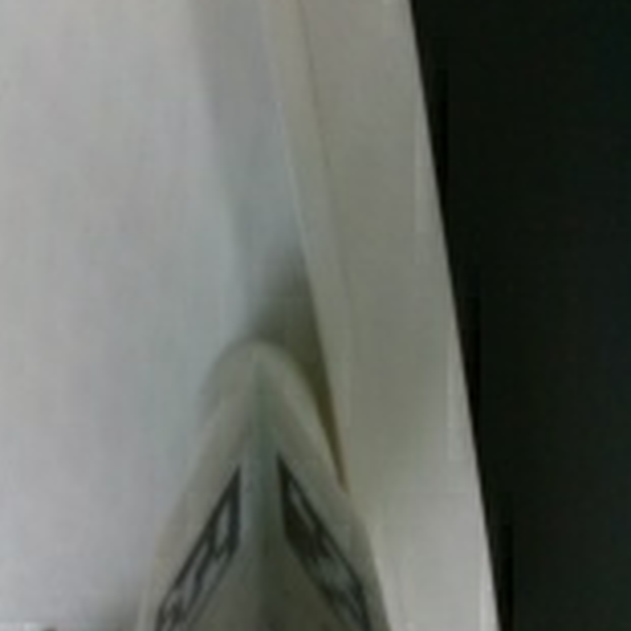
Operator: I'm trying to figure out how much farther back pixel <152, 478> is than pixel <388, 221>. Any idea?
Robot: 2.8cm
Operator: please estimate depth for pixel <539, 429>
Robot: 16.7cm
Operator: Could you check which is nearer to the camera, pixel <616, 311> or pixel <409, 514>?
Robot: pixel <409, 514>
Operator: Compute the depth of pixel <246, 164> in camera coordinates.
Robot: 15.1cm
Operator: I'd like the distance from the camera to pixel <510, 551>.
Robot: 17.0cm
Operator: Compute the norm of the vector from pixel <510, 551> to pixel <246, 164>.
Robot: 8.9cm
